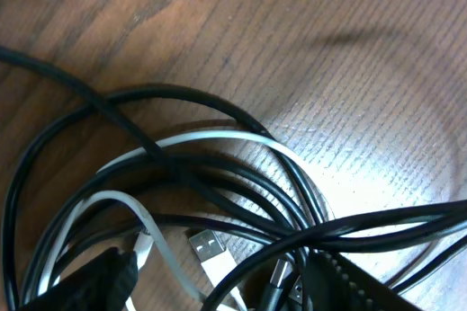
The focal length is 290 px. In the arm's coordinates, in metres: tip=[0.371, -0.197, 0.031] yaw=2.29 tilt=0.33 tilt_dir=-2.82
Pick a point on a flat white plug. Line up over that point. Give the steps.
Flat white plug: pixel (205, 247)
Spot straight below the gripper: (210, 230)
Offset right in the picture ≈ -0.001 m
Offset up in the picture ≈ -0.011 m
Picture right, in the arm's axes = (cos(yaw), sin(yaw)) = (cos(2.29), sin(2.29)) = (-0.659, 0.752)
Picture up, in the arm's axes = (-sin(yaw), cos(yaw)) = (-0.752, -0.659)
Move = offset right · picture right + offset up · picture up = -0.001 · (-0.659, 0.752) + (-0.011) · (-0.752, -0.659) = (0.009, 0.006) m
Goal = tip + move = (0.371, -0.197) + (0.009, 0.006) = (0.380, -0.191) m
Length of the move = √(0.009² + 0.006²) = 0.011 m
Lined up before the move (within 0.02 m)? 0.011 < 0.02, so yes
